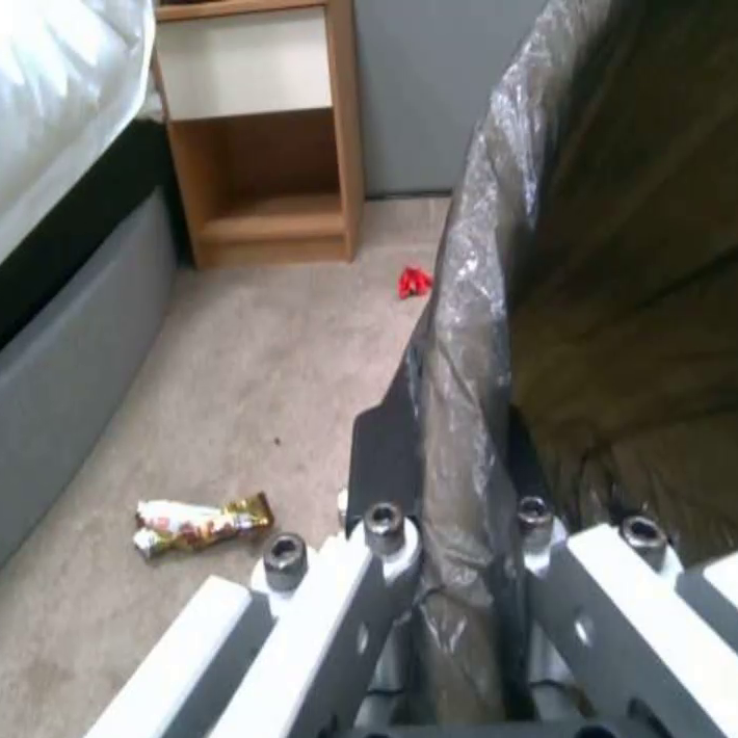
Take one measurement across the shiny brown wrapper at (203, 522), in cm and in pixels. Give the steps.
True size ~ 18.3 cm
Opposite edges: (136, 530), (272, 515)
Size in pixels = sqrt((272 - 136)**2 + (530 - 515)**2) = 137 px
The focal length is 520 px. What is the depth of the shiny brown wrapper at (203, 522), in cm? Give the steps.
Distance from the camera = focal length * true size / size in pixels = 520 * 18.3 / 137 = 69.5 cm
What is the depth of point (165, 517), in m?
0.705
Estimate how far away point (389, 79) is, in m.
1.416
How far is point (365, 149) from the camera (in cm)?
150.1
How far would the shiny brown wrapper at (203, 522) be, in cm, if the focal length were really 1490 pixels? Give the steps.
Distance from the camera = focal length * true size / size in pixels = 1490 * 18.3 / 137 = 199.0 cm
